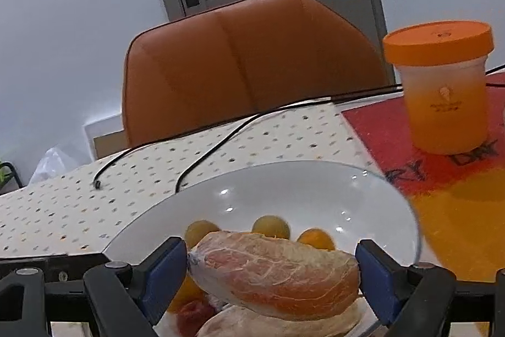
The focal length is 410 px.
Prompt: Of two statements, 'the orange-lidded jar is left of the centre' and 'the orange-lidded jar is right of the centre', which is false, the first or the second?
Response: the first

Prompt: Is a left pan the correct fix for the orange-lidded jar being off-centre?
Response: no

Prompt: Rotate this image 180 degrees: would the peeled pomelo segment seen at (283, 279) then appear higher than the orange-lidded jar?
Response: yes

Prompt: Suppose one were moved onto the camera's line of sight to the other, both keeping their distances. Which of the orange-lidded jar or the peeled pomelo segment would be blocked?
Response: the orange-lidded jar

